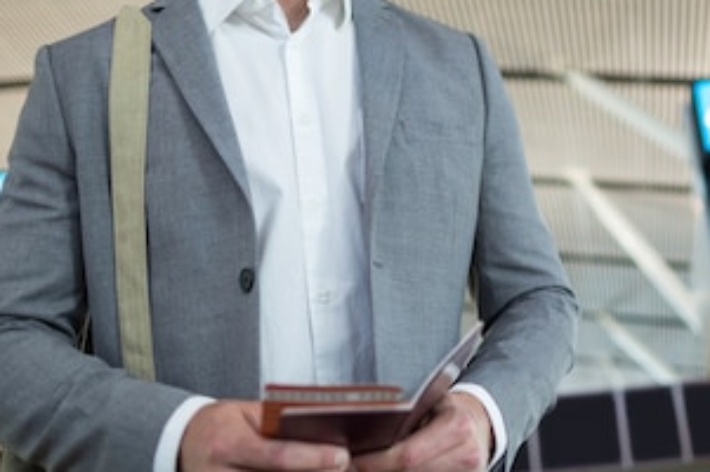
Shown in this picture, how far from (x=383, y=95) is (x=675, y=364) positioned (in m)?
23.9

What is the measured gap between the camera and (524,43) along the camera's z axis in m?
11.6

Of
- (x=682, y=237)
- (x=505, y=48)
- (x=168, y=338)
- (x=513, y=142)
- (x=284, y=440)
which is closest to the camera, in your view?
(x=284, y=440)

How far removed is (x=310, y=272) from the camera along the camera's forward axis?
4.27 ft

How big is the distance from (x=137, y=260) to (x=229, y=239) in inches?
4.5

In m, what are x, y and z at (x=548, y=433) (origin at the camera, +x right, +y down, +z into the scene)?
(2.36, 2.39, 11.94)

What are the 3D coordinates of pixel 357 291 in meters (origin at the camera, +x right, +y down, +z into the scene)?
(0.01, 0.07, 1.32)

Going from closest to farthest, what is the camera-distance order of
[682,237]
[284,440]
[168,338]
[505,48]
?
1. [284,440]
2. [168,338]
3. [505,48]
4. [682,237]

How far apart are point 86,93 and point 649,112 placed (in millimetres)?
11944

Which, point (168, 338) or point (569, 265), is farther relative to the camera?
point (569, 265)

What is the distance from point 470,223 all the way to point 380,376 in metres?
0.29

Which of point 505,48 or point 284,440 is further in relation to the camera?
point 505,48

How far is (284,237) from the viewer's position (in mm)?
1322

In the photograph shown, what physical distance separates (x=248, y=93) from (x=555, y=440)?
36.4ft

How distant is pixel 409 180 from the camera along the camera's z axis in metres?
1.34

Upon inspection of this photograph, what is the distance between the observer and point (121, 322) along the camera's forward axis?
1.23 metres

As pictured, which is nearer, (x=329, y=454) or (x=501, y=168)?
(x=329, y=454)

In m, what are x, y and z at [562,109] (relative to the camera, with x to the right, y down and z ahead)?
(2.82, -1.71, 13.00)

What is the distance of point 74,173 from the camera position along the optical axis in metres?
1.36

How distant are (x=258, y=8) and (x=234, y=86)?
0.46ft

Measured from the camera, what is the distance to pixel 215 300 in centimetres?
124

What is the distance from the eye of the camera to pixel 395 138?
1.37 metres

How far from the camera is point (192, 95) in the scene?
52.4 inches
